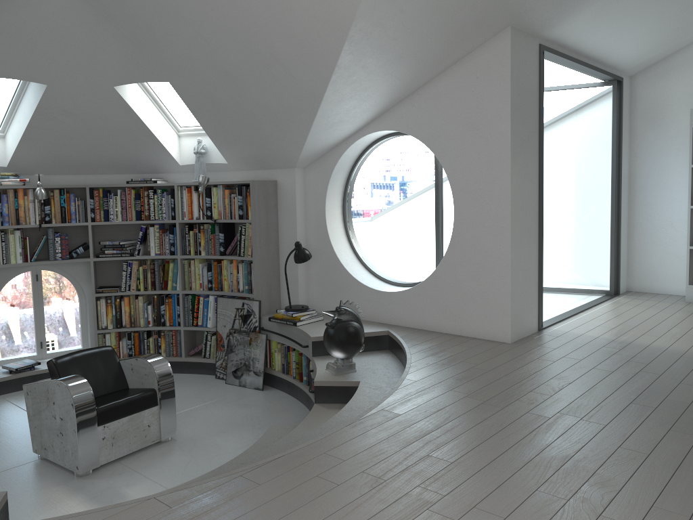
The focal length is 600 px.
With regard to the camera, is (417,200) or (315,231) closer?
(315,231)

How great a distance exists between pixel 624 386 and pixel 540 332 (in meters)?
1.41

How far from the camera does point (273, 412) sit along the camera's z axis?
17.4 ft

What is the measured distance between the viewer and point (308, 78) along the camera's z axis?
451 centimetres

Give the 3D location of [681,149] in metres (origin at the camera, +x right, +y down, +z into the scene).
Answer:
(3.65, -1.01, 6.53)

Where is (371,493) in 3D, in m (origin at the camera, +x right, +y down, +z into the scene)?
(0.10, 1.02, 2.43)

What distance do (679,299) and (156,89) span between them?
16.8 metres

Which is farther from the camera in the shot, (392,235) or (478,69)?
(392,235)

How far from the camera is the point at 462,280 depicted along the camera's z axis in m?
4.99

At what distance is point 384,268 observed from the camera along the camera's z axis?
1015 inches

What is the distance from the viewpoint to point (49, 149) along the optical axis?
6.05 meters

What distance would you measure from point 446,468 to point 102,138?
494 centimetres

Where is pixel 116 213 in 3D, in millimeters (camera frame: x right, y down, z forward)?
(-2433, -300, 6352)

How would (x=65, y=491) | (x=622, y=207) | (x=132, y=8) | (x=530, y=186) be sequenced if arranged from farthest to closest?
(x=622, y=207)
(x=530, y=186)
(x=132, y=8)
(x=65, y=491)

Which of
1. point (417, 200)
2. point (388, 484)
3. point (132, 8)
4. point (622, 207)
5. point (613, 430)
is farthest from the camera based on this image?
point (417, 200)

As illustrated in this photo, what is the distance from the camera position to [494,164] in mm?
4723

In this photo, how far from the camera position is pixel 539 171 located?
16.5 ft

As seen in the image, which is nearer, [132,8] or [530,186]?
[132,8]

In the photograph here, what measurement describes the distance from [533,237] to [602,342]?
0.99 metres

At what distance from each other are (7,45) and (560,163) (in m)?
26.0

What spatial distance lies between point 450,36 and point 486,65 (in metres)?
0.48

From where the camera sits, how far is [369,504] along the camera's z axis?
2349 millimetres

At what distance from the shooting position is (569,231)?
27.4m
